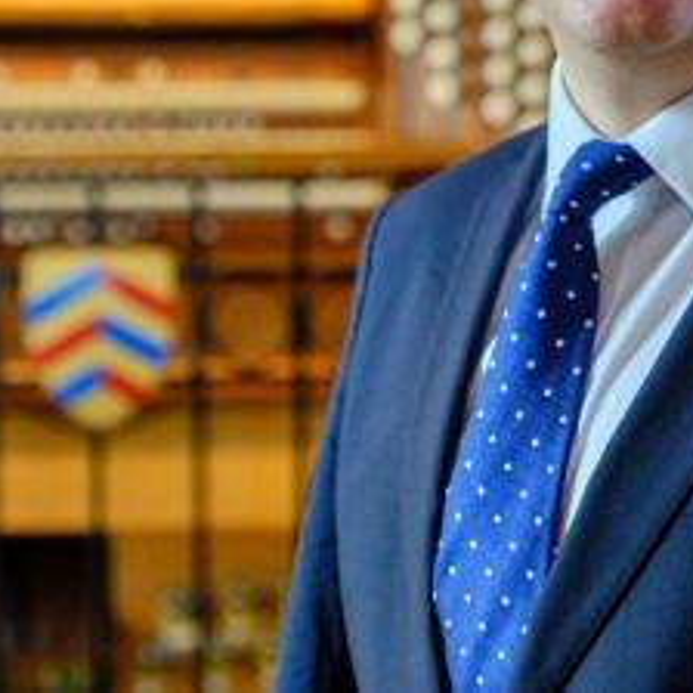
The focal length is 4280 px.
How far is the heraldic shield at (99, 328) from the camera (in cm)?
448.5
